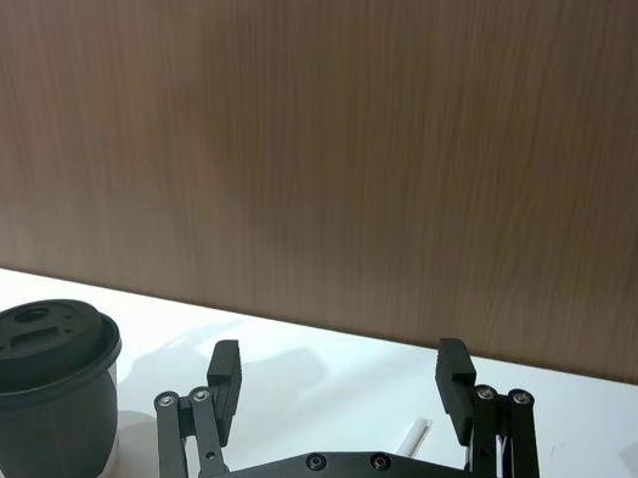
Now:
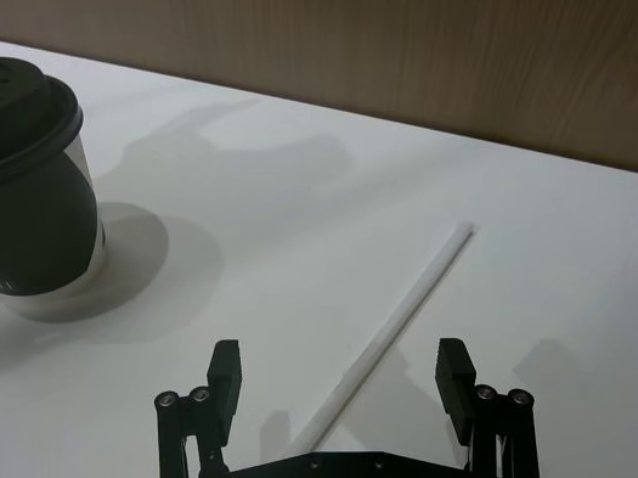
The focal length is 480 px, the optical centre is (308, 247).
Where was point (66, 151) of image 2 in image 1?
[109, 370]
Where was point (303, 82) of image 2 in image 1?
[282, 305]
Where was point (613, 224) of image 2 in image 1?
[540, 414]
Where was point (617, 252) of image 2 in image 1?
[547, 438]
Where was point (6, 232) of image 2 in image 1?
[52, 436]
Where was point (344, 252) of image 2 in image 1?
[321, 448]
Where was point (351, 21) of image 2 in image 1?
[319, 261]
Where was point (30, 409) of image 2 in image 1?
out of view
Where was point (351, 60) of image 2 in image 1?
[320, 288]
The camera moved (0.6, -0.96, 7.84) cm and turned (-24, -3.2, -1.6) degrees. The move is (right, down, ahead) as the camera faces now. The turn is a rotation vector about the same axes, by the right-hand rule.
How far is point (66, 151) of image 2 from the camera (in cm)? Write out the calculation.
Match in image 1: (109, 370)
Lens distortion: small
Corrected for the turn = (109, 370) rotated by (24, 3.2, 1.6) degrees = (142, 160)
Shift in x = 142 − 66 = 76 px
Pixels from centre = 142 − 308 = -166 px
Depth = (focal length × move right − pixels from centre × move ahead) / shift = (480 × 0.6 − (-166) × 7.84) / 76 = (288 − (-1301.44)) / 76 = 1589.44 / 76 = 20.9 cm
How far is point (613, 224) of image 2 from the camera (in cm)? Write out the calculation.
Match in image 1: (540, 414)
Lens distortion: small
Corrected for the turn = (540, 414) rotated by (24, 3.2, 1.6) degrees = (558, 215)
Shift in x = 558 − 613 = -55 px
Pixels from centre = 558 − 308 = 250 px
Depth = (focal length × move right − pixels from centre × move ahead) / shift = (480 × 0.6 − 250 × 7.84) / (-55) = (288 − 1960) / (-55) = -1672 / (-55) = 30.4 cm
